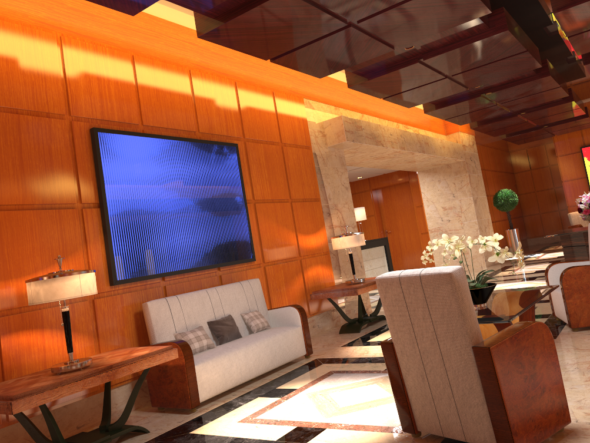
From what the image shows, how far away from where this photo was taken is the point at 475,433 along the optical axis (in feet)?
8.74

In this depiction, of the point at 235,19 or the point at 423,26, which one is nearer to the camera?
the point at 235,19

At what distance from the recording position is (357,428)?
11.0 ft

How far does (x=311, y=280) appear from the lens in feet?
23.9

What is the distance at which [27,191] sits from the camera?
13.9 feet

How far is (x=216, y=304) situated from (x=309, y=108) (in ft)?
13.0

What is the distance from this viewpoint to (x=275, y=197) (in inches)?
272

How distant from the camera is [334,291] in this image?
6.74m

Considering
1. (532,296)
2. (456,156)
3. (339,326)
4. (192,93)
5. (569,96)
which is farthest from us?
(456,156)

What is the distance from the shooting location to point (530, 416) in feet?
8.45

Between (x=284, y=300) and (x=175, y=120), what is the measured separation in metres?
2.63

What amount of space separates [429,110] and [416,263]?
7264 millimetres

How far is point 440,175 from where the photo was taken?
13.6 metres

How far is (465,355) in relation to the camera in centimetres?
260

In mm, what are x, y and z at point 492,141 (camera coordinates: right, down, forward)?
(6575, -2660, 17273)

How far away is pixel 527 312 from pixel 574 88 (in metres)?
11.4

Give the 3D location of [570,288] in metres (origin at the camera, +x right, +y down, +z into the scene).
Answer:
(2.57, 0.62, 4.89)

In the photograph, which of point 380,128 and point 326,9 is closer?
point 326,9

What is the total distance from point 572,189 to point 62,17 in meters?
15.6

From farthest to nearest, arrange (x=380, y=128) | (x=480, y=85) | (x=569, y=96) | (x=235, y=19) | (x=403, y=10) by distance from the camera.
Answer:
(x=569, y=96) > (x=380, y=128) > (x=480, y=85) > (x=403, y=10) > (x=235, y=19)

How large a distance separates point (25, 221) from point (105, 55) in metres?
1.88

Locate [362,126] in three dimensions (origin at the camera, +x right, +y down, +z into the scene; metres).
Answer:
(1.13, -1.60, 8.70)

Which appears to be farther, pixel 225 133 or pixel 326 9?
pixel 225 133
